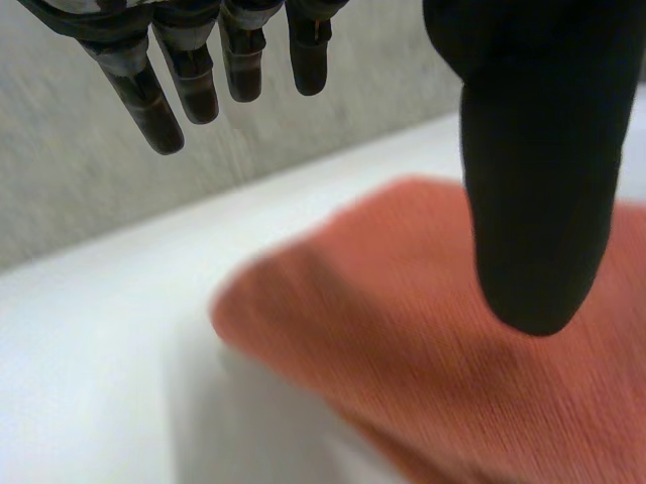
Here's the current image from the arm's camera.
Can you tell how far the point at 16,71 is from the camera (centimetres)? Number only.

50.9

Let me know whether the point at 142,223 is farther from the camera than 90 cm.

no

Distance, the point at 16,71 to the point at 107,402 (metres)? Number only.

0.489

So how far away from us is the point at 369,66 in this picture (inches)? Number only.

28.2

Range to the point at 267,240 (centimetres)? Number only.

43.4

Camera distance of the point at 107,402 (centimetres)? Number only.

25.3

